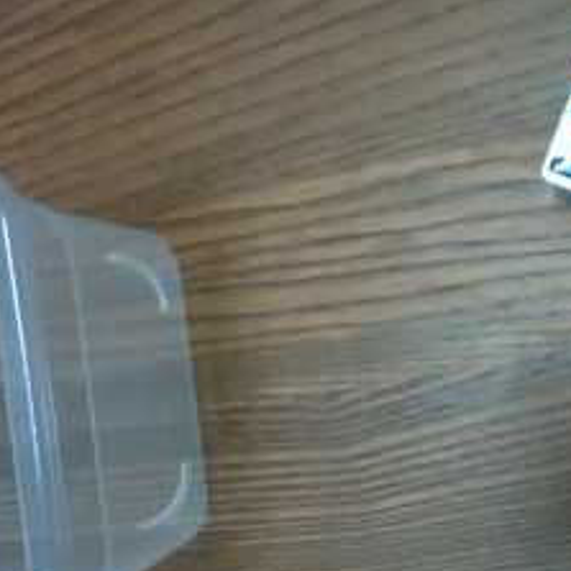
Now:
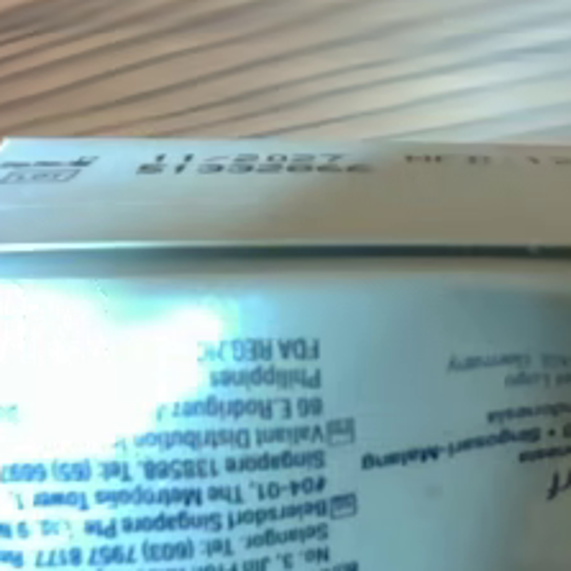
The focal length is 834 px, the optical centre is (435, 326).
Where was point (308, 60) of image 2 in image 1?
[170, 44]
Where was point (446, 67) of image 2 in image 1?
[297, 33]
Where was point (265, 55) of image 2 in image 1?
[131, 44]
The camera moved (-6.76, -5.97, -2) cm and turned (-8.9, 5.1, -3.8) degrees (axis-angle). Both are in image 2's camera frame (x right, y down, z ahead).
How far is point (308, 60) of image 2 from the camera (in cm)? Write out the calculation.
In image 1: (170, 44)
Lens distortion: small
Corrected for the turn = (170, 44) rotated by (8.9, -5.1, 3.8) degrees = (89, -144)
Disparity in x = 89 − 308 = -219 px
Pixels from centre = 89 − 435 = -346 px
Depth = (focal length × move right − pixels from centre × move ahead) / disparity = (834 × (-6.76) − (-346) × (-2)) / (-219) = (-5637.84 − 692) / (-219) = -6329.84 / (-219) = 28.9 cm
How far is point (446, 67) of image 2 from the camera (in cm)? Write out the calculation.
In image 1: (297, 33)
Lens distortion: small
Corrected for the turn = (297, 33) rotated by (8.9, -5.1, 3.8) degrees = (233, -142)
Disparity in x = 233 − 446 = -213 px
Pixels from centre = 233 − 435 = -202 px
Depth = (focal length × move right − pixels from centre × move ahead) / disparity = (834 × (-6.76) − (-202) × (-2)) / (-213) = (-5637.84 − 404) / (-213) = -6041.84 / (-213) = 28.4 cm
